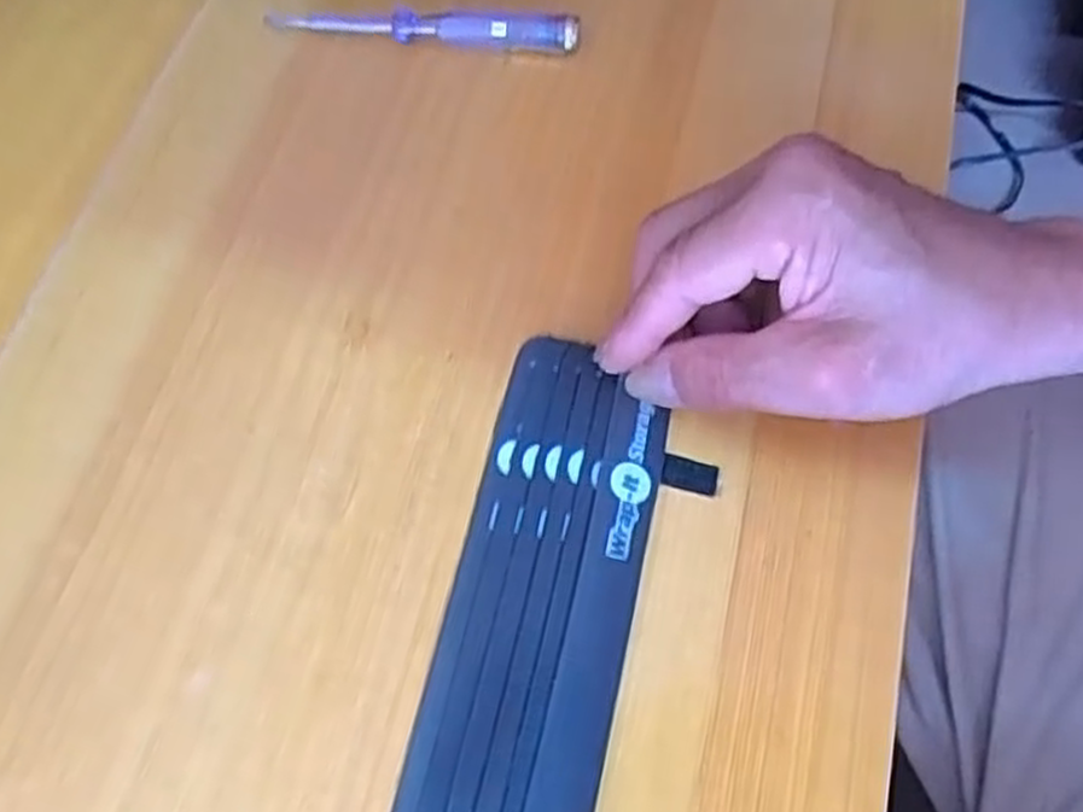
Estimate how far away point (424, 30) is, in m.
0.362
